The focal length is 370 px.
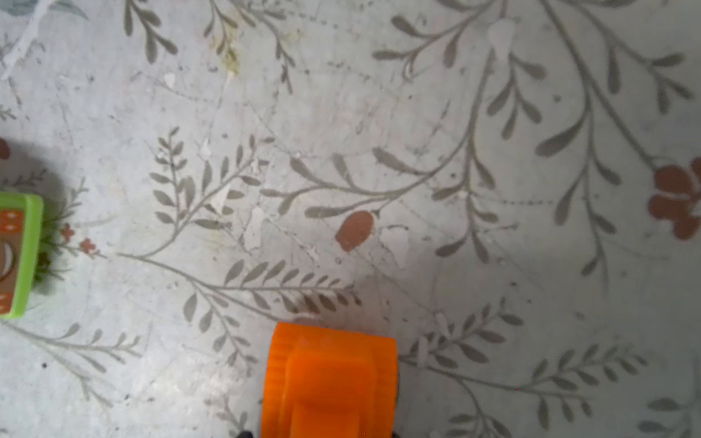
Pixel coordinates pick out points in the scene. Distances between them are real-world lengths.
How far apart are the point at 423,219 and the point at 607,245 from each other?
45 millimetres

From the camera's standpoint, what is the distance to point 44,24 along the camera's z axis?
0.09 meters

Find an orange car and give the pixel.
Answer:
[330,376]

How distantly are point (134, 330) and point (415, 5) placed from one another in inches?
4.19

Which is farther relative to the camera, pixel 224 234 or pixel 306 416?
pixel 224 234

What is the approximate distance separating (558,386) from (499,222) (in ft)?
0.14

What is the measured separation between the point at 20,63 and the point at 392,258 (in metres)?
0.11

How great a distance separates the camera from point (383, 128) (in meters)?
0.10

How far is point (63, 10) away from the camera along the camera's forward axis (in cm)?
9.2

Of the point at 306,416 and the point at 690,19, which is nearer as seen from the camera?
the point at 306,416

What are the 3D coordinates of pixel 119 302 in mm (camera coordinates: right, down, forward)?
(-63, 21, 95)

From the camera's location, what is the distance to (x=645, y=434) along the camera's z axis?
0.322 ft

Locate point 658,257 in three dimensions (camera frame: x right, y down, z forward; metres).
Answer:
(0.074, 0.009, 0.097)

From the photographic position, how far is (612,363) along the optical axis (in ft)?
0.32

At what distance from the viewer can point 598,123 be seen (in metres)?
0.10

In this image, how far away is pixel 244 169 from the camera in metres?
0.09

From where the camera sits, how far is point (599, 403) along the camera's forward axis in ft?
0.32
